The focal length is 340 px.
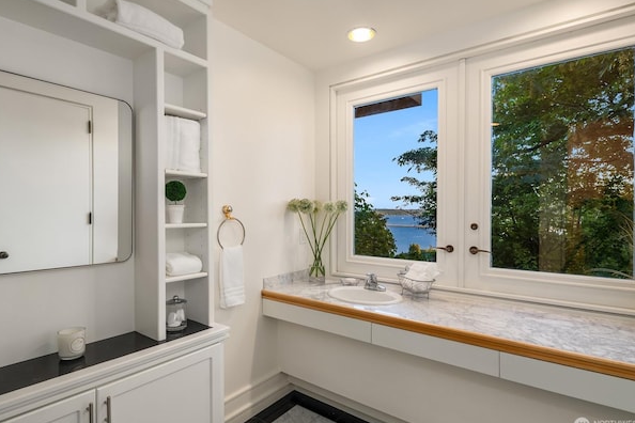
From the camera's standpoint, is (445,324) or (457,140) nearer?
(445,324)

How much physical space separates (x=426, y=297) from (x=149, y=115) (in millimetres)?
1858

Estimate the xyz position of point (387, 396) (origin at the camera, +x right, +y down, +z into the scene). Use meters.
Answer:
(0.40, 1.07, 1.96)

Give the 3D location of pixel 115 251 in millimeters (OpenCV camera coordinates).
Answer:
(-931, 185, 1558)

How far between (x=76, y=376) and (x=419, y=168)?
7.19 feet

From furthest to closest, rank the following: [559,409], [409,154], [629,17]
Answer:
[409,154] → [629,17] → [559,409]

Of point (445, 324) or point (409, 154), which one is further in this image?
point (409, 154)

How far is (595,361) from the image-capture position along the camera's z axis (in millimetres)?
1307

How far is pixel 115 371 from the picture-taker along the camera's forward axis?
1.27 metres

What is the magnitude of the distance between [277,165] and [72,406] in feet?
5.73

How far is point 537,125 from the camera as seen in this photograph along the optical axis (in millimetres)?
1988

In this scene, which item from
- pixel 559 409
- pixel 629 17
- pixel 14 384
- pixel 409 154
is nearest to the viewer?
pixel 14 384

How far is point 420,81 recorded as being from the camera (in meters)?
2.38

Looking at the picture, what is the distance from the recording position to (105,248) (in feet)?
5.00

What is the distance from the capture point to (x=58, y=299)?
1399 mm

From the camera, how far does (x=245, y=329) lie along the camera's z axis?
7.31 feet

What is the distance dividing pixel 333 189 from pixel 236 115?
3.15ft

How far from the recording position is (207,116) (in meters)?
1.71

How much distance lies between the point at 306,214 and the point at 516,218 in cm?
144

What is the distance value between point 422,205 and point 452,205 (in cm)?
22

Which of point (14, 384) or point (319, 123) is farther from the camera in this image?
point (319, 123)

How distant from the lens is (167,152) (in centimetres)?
158

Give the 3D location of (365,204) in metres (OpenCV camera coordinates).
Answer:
(0.37, -0.05, 2.68)
